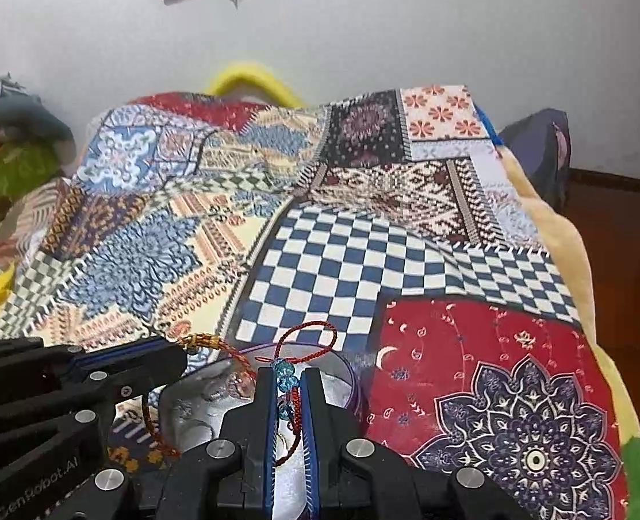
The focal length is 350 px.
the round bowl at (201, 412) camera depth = 15.8 centimeters
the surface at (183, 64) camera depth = 114.9 centimeters
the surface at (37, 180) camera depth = 124.6 centimeters
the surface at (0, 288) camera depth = 43.2 centimeters
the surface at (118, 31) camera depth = 102.3 centimeters
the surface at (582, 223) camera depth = 114.6 centimeters
